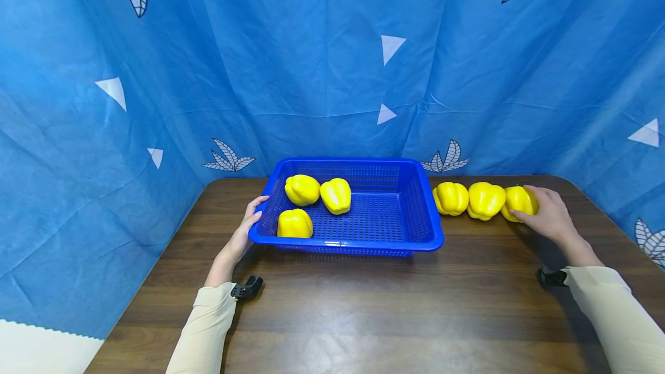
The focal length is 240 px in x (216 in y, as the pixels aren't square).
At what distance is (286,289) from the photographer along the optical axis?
0.46 meters

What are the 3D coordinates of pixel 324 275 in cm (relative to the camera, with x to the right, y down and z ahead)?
(-1.7, 19.6, 47.7)

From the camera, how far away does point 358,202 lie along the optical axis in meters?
0.60

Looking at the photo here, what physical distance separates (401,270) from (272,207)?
0.30 metres

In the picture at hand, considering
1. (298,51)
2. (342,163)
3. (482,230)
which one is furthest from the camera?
(342,163)

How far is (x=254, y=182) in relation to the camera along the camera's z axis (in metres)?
0.68

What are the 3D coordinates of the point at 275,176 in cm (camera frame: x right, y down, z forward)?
(-13.2, -2.8, 54.5)

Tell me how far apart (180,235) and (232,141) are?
284 mm

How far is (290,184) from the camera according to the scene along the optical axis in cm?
55.2

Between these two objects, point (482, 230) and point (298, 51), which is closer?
point (298, 51)

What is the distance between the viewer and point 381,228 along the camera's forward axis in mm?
543

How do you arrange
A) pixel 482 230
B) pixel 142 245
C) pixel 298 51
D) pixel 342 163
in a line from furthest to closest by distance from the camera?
1. pixel 342 163
2. pixel 482 230
3. pixel 142 245
4. pixel 298 51

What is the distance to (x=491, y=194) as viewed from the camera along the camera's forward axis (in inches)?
20.52

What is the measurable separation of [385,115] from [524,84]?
0.28 metres

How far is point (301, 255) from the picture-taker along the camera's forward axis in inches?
20.03

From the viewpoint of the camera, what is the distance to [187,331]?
0.35 metres

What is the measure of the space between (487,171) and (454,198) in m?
0.21

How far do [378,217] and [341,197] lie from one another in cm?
10.6

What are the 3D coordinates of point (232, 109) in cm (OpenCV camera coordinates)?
(-22.9, -19.7, 54.5)

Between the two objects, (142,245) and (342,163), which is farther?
(342,163)

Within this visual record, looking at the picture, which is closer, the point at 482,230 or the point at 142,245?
the point at 142,245

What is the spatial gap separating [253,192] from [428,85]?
511 millimetres

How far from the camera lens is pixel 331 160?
628 mm
